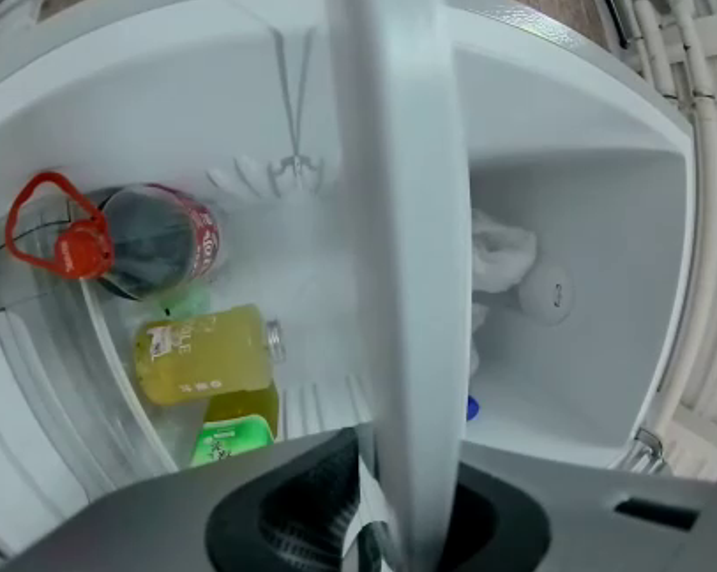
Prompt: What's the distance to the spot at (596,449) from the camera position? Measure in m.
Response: The distance from the camera to the spot at (596,449) is 0.28 m.

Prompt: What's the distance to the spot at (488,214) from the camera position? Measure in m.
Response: The distance from the camera to the spot at (488,214) is 0.47 m.

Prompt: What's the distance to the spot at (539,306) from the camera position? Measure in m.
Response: The distance from the camera to the spot at (539,306) is 0.40 m.

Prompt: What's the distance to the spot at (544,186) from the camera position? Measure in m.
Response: The distance from the camera to the spot at (544,186) is 0.36 m.

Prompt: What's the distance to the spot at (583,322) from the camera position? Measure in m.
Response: The distance from the camera to the spot at (583,322) is 0.32 m.

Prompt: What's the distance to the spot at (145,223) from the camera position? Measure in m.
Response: The distance from the camera to the spot at (145,223) is 0.19 m.

